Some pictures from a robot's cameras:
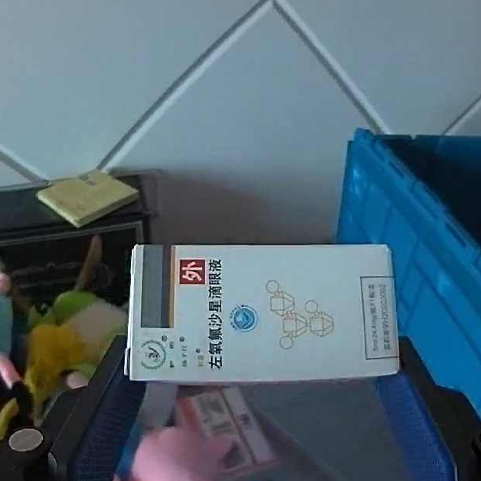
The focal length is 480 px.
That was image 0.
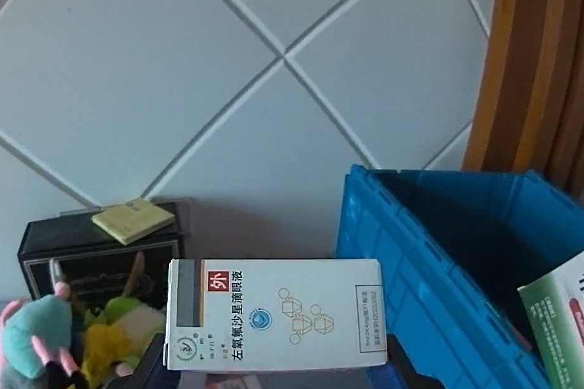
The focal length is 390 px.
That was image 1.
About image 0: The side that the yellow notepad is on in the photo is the left.
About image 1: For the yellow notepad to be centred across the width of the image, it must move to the right.
